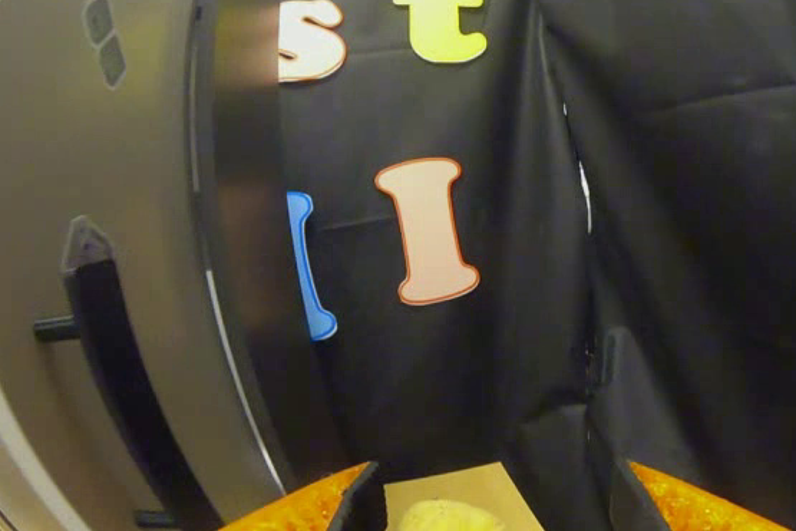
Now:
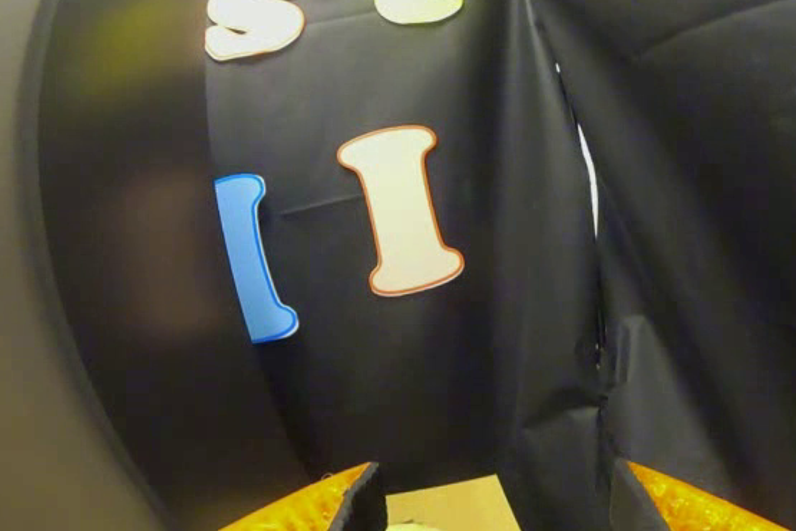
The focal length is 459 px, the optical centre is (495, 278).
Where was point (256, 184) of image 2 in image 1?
[304, 201]
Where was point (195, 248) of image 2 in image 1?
[283, 262]
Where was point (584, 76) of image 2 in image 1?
[591, 127]
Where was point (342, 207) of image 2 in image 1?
[376, 226]
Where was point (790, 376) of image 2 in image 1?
[750, 376]
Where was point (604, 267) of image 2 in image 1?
[595, 286]
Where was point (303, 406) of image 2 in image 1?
[342, 398]
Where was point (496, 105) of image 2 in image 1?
[511, 142]
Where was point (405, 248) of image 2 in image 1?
[430, 264]
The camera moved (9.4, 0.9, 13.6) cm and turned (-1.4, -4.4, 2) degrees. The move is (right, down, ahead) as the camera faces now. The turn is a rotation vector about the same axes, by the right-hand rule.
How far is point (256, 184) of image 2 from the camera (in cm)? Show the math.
Same point in image 1: (304, 201)
Lens distortion: too large to triangulate
Depth: about 63.8 cm
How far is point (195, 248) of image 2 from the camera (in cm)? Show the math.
Same point in image 1: (283, 262)
Lens distortion: too large to triangulate
Depth: about 41.3 cm
